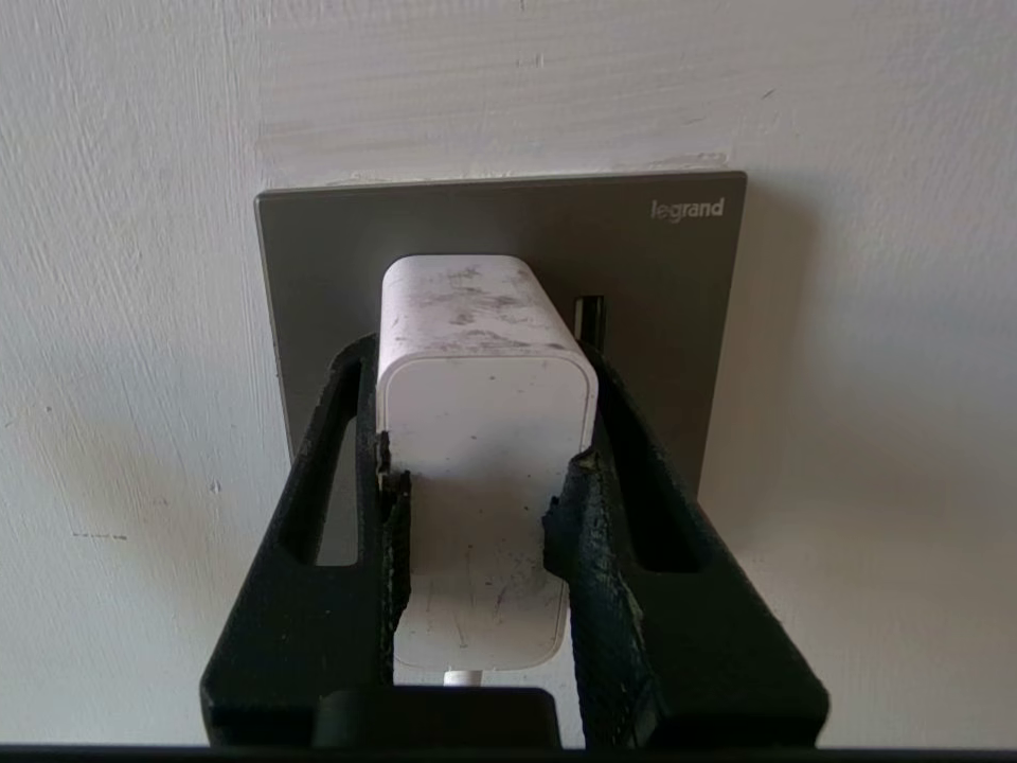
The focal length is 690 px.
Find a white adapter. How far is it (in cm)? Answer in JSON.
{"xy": [485, 404], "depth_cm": 10.0}
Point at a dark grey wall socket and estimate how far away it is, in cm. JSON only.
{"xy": [662, 277], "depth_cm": 13.3}
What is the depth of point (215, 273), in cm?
14.3
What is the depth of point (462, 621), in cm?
11.7
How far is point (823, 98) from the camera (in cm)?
12.6
